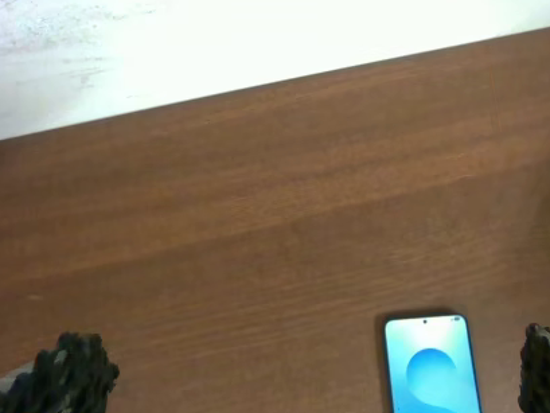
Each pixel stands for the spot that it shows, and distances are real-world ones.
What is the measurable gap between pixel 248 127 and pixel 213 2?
0.14 meters

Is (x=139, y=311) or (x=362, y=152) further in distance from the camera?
(x=362, y=152)

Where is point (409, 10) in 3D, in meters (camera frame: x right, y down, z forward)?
(0.124, -0.182, 0.390)

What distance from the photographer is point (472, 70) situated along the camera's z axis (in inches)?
17.69

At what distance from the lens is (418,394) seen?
36.1 cm

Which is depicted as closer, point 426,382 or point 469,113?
point 426,382

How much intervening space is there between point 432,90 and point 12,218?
1.425ft

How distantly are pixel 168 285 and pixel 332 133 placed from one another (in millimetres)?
215

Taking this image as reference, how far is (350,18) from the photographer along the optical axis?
0.39 metres

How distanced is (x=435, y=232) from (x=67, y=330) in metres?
0.34

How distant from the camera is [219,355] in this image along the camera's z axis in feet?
1.27

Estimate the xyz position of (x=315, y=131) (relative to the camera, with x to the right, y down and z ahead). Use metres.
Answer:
(0.042, -0.076, 0.442)

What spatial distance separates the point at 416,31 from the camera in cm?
42.3

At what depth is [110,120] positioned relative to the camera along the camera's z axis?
46.0cm

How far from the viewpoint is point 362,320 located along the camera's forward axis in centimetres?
38.7

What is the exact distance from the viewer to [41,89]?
15.72 inches

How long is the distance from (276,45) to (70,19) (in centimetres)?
16.7

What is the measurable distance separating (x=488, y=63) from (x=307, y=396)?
38.5 centimetres

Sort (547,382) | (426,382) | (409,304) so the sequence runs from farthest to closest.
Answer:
(409,304) → (426,382) → (547,382)

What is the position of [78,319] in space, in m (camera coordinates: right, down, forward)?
(-0.173, 0.100, 0.406)

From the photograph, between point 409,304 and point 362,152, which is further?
point 362,152

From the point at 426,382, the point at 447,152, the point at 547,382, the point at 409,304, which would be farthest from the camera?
the point at 447,152

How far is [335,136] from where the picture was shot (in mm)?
439
